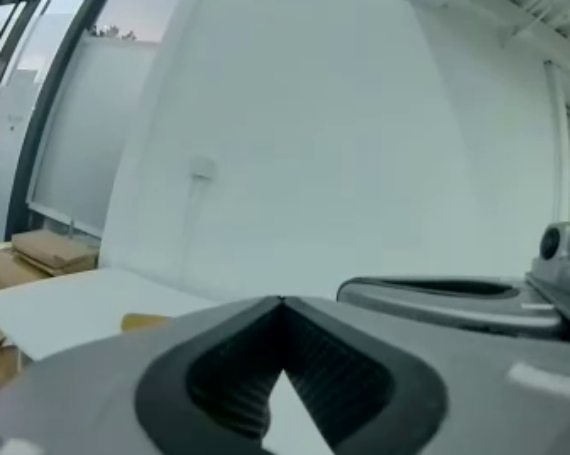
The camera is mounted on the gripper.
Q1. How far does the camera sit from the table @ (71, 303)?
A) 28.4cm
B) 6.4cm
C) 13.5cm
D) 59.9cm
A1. D

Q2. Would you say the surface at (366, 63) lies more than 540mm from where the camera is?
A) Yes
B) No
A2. A

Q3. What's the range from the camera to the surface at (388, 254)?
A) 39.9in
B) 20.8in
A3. A

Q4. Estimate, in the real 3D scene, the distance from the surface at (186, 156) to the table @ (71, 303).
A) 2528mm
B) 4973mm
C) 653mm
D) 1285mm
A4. C

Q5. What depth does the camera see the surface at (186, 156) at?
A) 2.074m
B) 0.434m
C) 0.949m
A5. C

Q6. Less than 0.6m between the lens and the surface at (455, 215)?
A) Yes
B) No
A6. B

